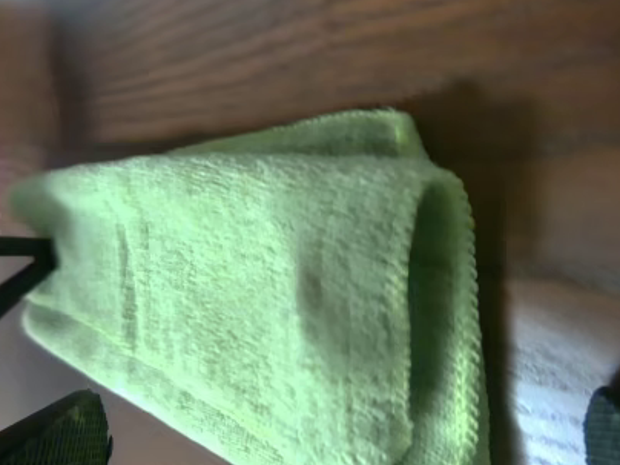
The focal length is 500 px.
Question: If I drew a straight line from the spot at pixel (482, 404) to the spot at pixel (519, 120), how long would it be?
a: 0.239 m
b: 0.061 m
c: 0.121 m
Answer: b

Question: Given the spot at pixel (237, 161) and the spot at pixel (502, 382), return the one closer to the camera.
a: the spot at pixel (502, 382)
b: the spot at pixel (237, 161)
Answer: a

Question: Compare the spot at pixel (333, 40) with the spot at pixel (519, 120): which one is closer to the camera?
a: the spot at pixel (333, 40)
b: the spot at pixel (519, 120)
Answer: b

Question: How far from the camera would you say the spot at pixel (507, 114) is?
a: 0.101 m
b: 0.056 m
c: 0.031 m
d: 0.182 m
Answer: a

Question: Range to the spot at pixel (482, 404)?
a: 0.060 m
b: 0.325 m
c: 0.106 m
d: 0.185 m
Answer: c

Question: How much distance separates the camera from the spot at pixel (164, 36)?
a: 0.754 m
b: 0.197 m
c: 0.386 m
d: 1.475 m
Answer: b

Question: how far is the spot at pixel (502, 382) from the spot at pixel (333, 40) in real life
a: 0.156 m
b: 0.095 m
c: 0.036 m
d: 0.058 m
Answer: b

